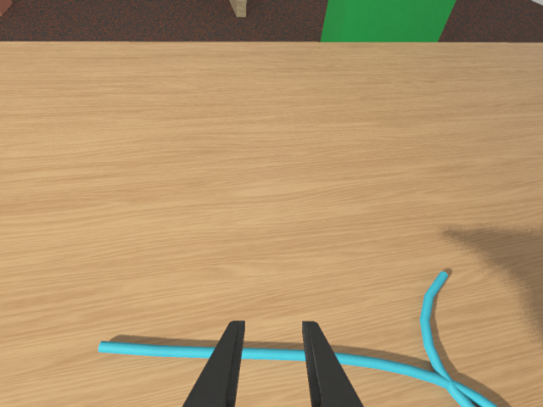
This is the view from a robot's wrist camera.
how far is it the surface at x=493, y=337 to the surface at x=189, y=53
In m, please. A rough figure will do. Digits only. 0.50
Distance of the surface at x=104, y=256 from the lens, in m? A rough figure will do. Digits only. 0.25
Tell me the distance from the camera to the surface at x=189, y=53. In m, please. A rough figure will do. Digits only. 0.50
